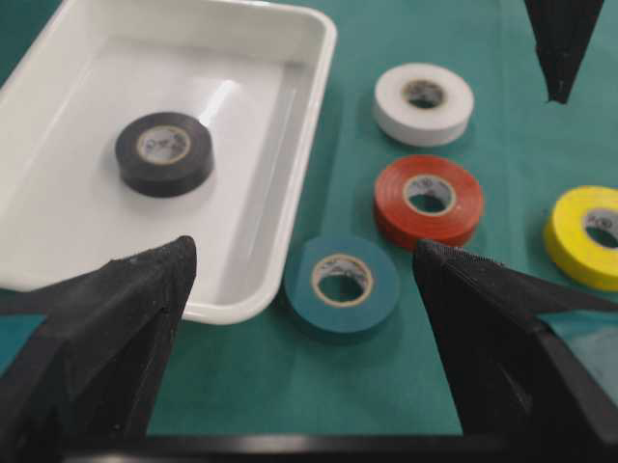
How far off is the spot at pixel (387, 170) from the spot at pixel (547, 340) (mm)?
337 millimetres
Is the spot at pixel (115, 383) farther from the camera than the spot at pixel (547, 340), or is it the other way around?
the spot at pixel (115, 383)
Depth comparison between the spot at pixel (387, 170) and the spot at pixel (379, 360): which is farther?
the spot at pixel (387, 170)
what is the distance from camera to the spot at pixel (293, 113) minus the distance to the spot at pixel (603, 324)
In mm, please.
379 millimetres
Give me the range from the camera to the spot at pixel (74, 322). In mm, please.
97 millimetres
